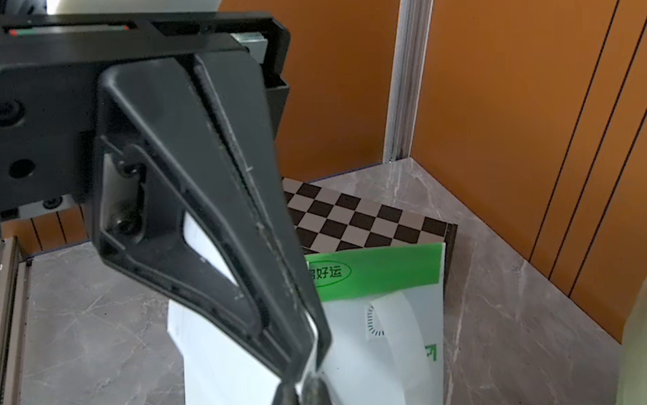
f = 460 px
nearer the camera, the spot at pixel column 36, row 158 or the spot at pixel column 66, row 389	the spot at pixel column 36, row 158
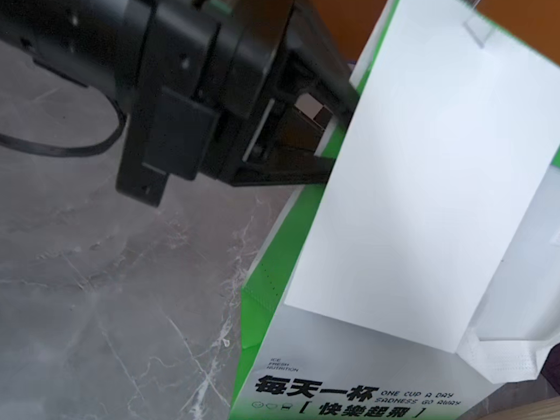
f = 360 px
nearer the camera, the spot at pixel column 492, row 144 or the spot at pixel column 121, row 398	the spot at pixel column 492, row 144
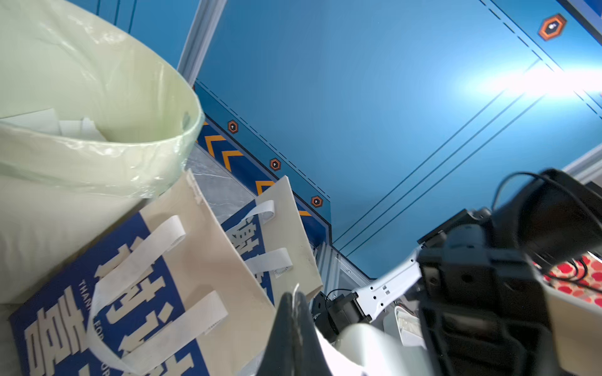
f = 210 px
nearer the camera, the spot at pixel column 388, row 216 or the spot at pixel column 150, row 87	the spot at pixel column 150, row 87
